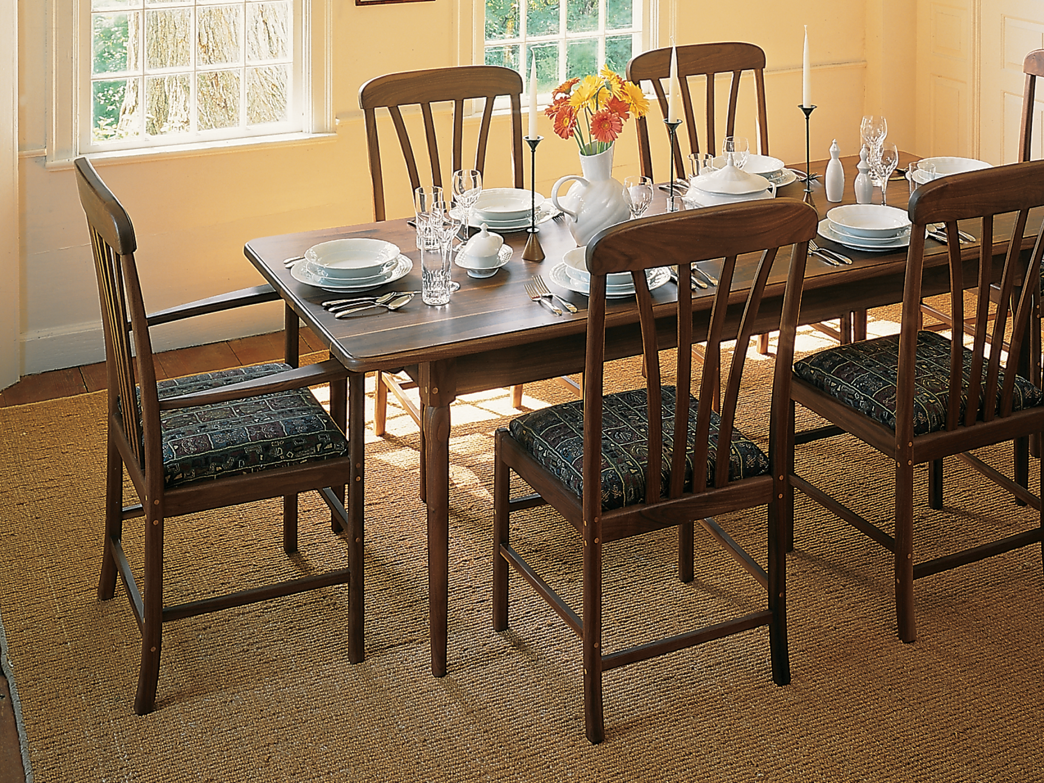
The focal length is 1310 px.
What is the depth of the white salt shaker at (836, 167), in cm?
349.2
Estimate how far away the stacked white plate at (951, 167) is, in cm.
377.3
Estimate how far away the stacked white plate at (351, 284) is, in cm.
297.9
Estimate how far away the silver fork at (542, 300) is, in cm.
280.1
